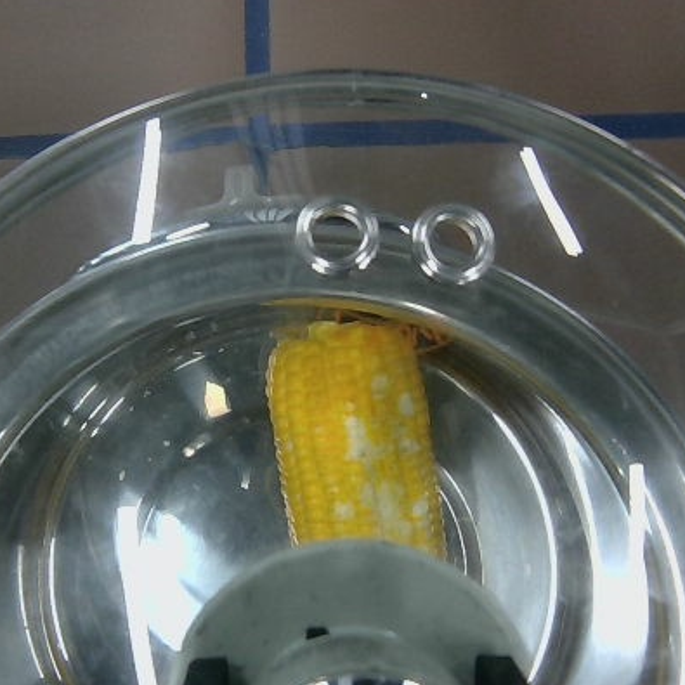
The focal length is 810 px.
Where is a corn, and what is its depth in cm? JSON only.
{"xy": [347, 397], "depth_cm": 24.7}
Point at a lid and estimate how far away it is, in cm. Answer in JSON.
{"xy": [39, 479], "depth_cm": 27.1}
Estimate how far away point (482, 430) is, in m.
0.290
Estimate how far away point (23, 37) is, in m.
0.331
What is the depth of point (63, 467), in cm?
28.1
